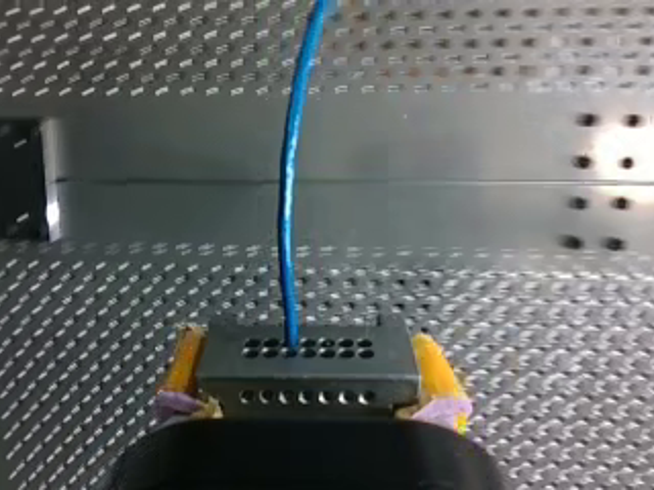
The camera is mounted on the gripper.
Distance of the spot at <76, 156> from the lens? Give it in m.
It's roughly 0.495 metres from the lens.
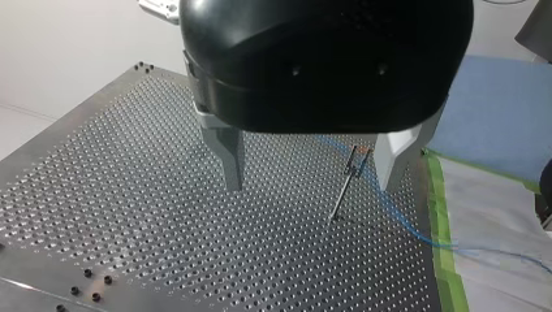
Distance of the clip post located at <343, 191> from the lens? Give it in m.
It's roughly 0.731 metres from the lens.
